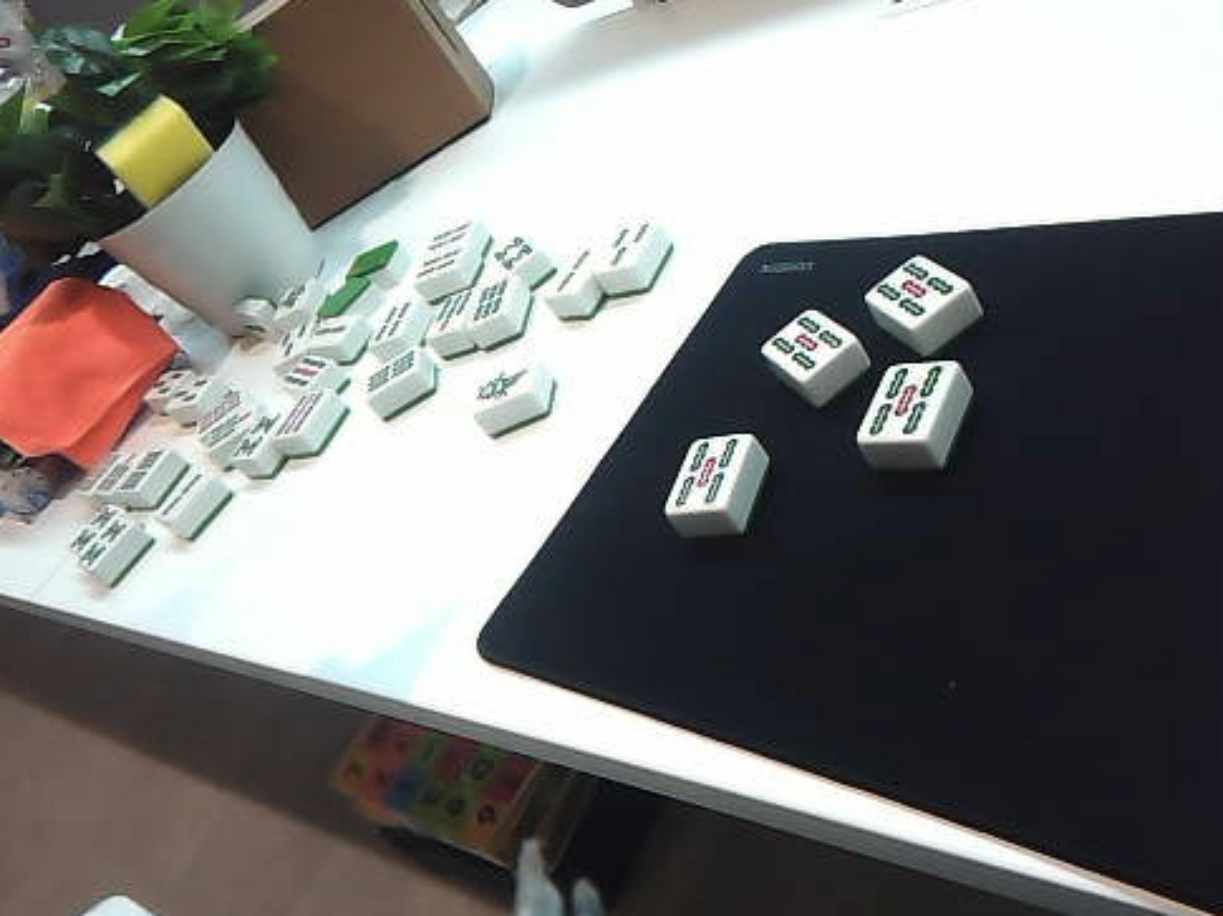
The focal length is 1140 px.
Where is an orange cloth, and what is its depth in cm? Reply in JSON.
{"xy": [61, 367], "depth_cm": 97.7}
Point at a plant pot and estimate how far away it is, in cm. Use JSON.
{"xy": [228, 215], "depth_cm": 96.5}
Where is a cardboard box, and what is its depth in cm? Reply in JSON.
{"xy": [369, 36], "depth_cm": 103.7}
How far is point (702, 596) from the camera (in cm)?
49.2
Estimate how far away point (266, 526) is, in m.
0.765
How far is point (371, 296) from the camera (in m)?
0.916
